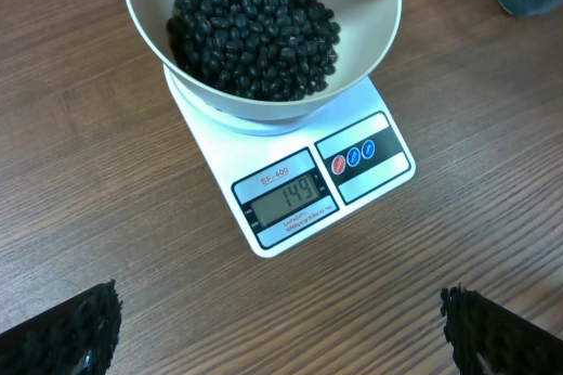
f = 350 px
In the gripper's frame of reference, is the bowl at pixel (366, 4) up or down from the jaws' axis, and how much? 7.5 centimetres up
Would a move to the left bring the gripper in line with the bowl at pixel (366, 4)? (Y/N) N
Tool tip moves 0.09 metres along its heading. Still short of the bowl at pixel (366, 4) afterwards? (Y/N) Y
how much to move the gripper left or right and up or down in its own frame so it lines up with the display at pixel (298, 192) 0.5 centimetres to the right, 5.6 centimetres down
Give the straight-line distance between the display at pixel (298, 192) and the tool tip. approx. 17.9 centimetres
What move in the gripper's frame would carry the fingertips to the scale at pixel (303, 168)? 0.9 centimetres to the right, 4.0 centimetres down, 17.9 centimetres forward
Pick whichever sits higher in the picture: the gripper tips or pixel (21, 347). the gripper tips
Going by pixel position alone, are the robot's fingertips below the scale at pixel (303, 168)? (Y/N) Y
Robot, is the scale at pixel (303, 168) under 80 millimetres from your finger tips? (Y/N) N
